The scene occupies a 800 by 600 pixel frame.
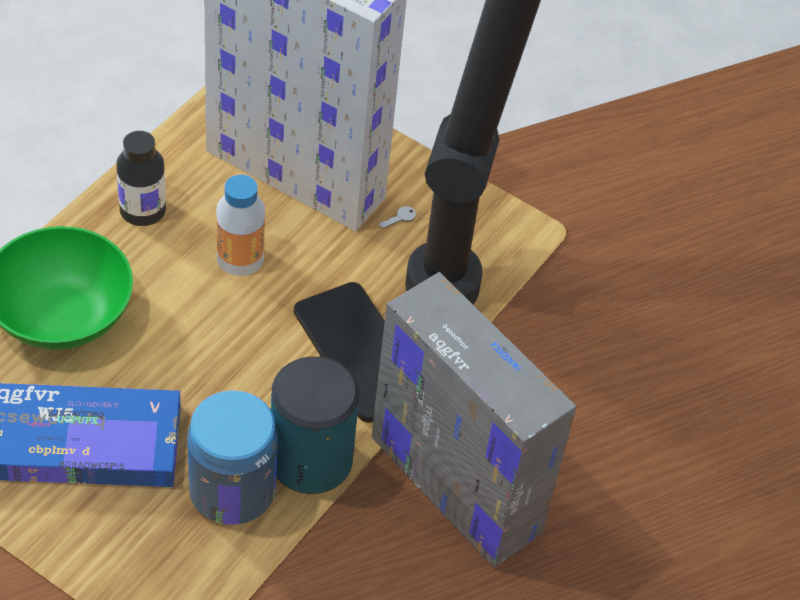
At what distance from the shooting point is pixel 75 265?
1669 millimetres

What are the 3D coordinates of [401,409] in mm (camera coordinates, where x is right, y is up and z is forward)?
(1, -93, 1512)

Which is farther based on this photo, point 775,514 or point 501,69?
point 775,514

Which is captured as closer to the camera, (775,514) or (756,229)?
(775,514)

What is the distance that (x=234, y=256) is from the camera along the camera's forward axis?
5.485ft

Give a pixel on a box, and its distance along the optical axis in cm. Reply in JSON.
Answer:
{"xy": [469, 418], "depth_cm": 141.9}

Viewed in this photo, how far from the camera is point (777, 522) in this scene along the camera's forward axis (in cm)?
157.2

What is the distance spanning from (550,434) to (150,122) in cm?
160.7

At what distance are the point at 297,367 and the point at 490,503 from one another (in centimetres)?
19.9

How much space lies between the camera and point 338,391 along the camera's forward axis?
58.49 inches

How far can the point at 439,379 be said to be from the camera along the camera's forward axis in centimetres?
142.8

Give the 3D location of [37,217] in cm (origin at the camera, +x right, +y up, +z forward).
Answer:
(-55.6, 12.6, 272.1)

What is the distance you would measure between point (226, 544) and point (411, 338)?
250mm

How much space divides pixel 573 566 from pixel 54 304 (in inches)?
21.11

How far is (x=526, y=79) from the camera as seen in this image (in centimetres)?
298.8

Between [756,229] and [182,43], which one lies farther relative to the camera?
[182,43]

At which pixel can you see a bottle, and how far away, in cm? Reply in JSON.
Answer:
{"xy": [240, 227], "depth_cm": 163.8}

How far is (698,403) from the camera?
164.6cm

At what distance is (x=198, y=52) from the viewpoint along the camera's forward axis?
296.8 cm
